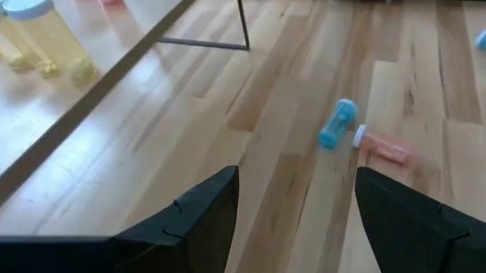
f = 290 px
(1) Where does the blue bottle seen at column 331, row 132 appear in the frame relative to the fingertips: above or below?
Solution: In the frame, the blue bottle seen at column 331, row 132 is above the fingertips.
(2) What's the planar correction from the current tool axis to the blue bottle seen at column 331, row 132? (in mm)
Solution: You'd move 52 millimeters right and 61 millimeters down.
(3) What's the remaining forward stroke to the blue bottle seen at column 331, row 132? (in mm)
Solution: 216 millimeters or so.
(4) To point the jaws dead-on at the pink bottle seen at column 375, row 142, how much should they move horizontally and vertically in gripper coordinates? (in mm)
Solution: The gripper should go 98 millimeters right and 66 millimeters down.
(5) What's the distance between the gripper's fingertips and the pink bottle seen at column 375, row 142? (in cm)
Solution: 23.0 centimeters, roughly.
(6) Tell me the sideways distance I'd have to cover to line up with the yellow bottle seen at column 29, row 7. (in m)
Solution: I'd say 0.166 meters left.
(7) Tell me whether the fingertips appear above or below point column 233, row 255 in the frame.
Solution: In the frame, the fingertips are above point column 233, row 255.
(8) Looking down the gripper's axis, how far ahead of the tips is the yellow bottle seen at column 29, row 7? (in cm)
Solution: 9.9 centimeters more.
